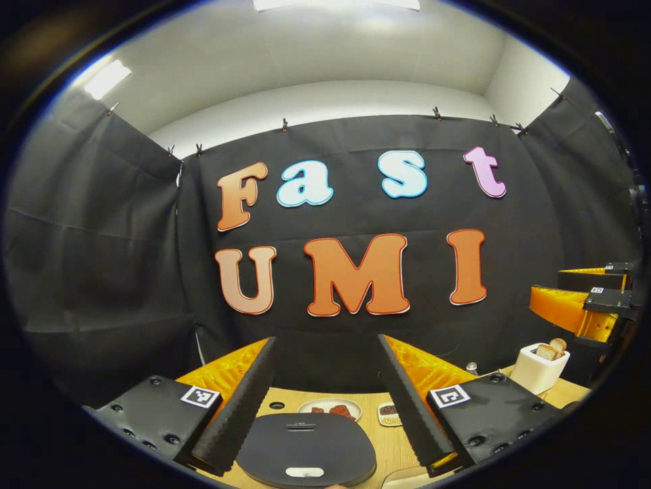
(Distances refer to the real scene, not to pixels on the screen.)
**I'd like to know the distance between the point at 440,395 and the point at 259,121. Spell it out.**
one hundred forty-eight centimetres

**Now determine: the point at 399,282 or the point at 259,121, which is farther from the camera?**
the point at 259,121

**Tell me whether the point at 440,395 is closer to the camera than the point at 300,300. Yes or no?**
yes

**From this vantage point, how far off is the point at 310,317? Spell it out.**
seventy-eight centimetres

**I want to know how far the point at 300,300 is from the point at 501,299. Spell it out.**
seventy-seven centimetres

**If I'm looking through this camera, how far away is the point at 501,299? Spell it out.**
fifty-seven centimetres

